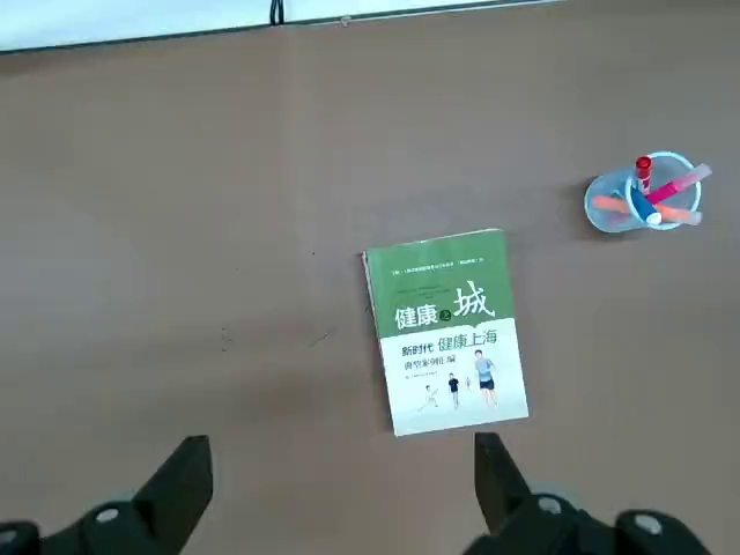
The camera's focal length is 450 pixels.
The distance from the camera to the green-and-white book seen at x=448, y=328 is 0.56 m.
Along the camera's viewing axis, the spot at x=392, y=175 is 0.60 m out.
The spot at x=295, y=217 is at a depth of 0.60 m.
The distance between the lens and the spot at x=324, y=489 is 0.60 m.
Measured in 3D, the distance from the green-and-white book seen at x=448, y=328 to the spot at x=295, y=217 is 0.25 m.
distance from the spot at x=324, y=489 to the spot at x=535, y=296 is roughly 0.39 m
